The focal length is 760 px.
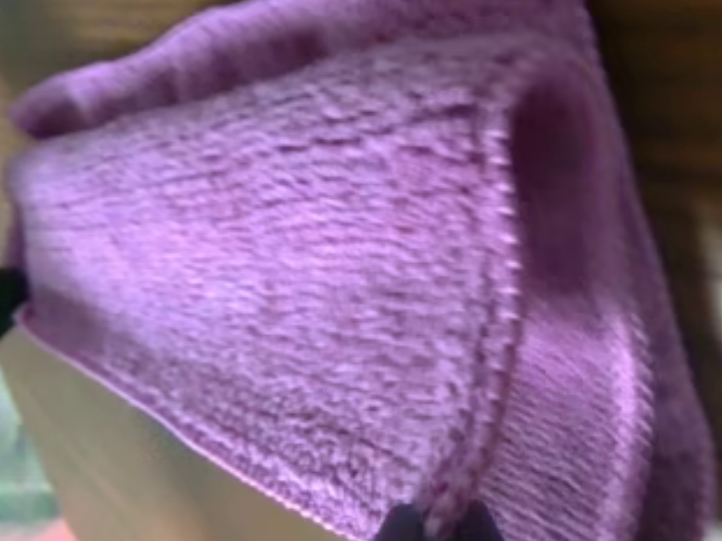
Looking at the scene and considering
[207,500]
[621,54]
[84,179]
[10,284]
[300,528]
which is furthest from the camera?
[207,500]

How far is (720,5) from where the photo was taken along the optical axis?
86 mm

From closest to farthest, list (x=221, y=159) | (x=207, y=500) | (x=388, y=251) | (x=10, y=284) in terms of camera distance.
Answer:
(x=388, y=251), (x=221, y=159), (x=10, y=284), (x=207, y=500)

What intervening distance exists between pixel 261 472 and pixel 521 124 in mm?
111

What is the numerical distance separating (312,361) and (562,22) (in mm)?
85

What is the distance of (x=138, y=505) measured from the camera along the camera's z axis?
20.17 inches

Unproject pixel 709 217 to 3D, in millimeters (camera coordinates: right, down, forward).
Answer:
(47, -7, 98)

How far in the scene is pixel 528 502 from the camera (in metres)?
0.124

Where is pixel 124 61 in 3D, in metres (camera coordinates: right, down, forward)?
(-0.068, -0.061, 0.226)

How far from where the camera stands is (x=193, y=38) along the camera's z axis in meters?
0.185

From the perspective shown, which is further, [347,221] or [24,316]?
[24,316]

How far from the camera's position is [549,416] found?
0.121 m

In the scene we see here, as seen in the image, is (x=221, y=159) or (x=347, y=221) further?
(x=221, y=159)

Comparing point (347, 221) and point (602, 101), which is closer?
point (602, 101)

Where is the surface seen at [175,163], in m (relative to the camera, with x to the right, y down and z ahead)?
(-0.043, -0.025, 0.181)

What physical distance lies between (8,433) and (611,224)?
1207mm

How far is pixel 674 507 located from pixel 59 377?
1.724 feet

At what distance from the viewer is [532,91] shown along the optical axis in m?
0.099

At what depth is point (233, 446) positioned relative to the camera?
189mm

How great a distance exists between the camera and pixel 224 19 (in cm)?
17.1

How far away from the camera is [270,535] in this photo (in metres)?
0.311

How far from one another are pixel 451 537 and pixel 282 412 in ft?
0.304

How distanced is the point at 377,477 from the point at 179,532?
34.3 cm
